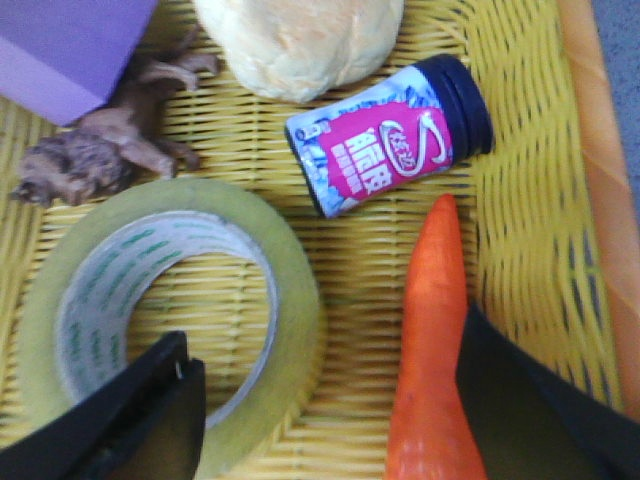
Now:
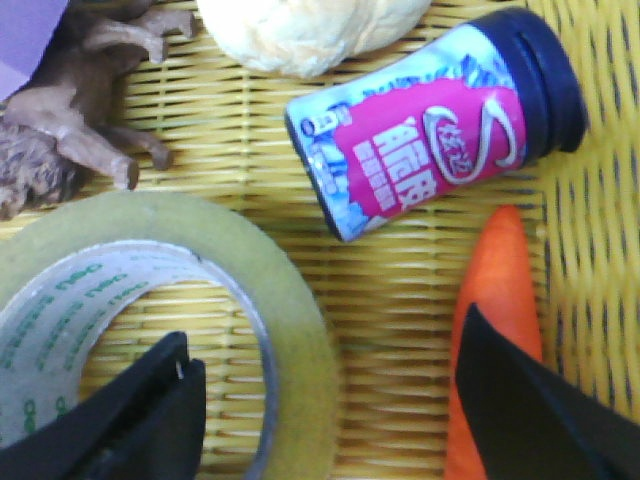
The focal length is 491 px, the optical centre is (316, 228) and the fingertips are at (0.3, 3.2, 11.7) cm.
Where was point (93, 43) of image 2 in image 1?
[145, 78]
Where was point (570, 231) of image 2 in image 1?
[491, 213]
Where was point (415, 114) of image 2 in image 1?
[374, 126]
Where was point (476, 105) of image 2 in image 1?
[415, 120]
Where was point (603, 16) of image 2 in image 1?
[511, 58]
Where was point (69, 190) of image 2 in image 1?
[125, 183]
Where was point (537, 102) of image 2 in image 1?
[457, 118]
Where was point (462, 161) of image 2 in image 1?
[408, 158]
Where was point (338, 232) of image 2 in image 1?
[321, 209]
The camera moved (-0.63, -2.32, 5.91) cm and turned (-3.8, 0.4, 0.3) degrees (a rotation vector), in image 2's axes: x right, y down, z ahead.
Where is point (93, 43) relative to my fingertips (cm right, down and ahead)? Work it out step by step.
In image 1: (145, 78)
Lens distortion: small
Corrected for the turn = (145, 78) rotated by (3.8, -0.4, -0.3) degrees = (136, 42)
Parallax in x = 136 - 93 = 43 px
Pixels from centre = 136 - 316 = -180 px
Depth = (focal length · move right - pixels from centre · move ahead) / parallax = (491 · (-0.63) - (-180) · 5.91) / 43 = (-309.33 - (-1063.8)) / 43 = 754.47 / 43 = 17.5 cm
Right of the camera = (x - centre x) · depth / focal length = (93 - 316) · 17.5 / 491 = -7.9 cm
Down from the camera = (y - centre y) · depth / focal length = (43 - 228) · 17.5 / 491 = -6.6 cm
From the fingertips = (right, down, depth) - fingertips = (-7.9, -6.6, 17.5) - (0.3, 3.2, 11.7) = (-8.2, -9.8, 5.8) cm
Is that point where the fingertips would close? no
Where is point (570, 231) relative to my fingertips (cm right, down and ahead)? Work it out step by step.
In image 1: (491, 213)
Lens distortion: small
Corrected for the turn = (491, 213) rotated by (3.8, -0.4, -0.3) degrees = (488, 179)
Parallax in x = 488 - 570 = -82 px
Pixels from centre = 488 - 316 = 172 px
Depth = (focal length · move right - pixels from centre · move ahead) / parallax = (491 · (-0.63) - 172 · 5.91) / (-82) = (-309.33 - 1016.52) / (-82) = -1325.85 / (-82) = 16.2 cm
Right of the camera = (x - centre x) · depth / focal length = (570 - 316) · 16.2 / 491 = 8.4 cm
Down from the camera = (y - centre y) · depth / focal length = (231 - 228) · 16.2 / 491 = 0.1 cm
From the fingertips = (right, down, depth) - fingertips = (8.4, 0.1, 16.2) - (0.3, 3.2, 11.7) = (8.1, -3.1, 4.5) cm
Is that point where the fingertips would close? no
